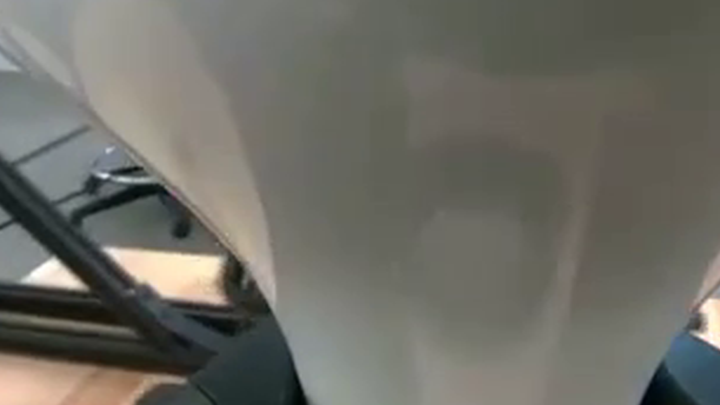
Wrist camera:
Distance of the point at x=556, y=375 relative to the point at x=669, y=366?
A: 2.2 centimetres B: 1.0 centimetres
Answer:
A
How far from the camera would you say the point at x=257, y=392 is?
A: 13.6 centimetres B: 7.3 centimetres
Answer:
B
Is the point at x=165, y=281 set back farther from the camera than the point at x=556, y=375?
A: No B: Yes
Answer:
B
How far is the point at x=669, y=366 from where the picture was taken?
A: 7.6 centimetres B: 3.7 centimetres
Answer:
A
Compute the depth of the point at x=318, y=347 in camera coordinates.
A: 2.3 centimetres B: 3.9 centimetres C: 6.5 centimetres D: 1.3 centimetres
Answer:
C
How far off is the point at x=189, y=368 from whoever took this picture?
A: 191.0 centimetres B: 129.1 centimetres C: 87.3 centimetres D: 59.0 centimetres
Answer:
D
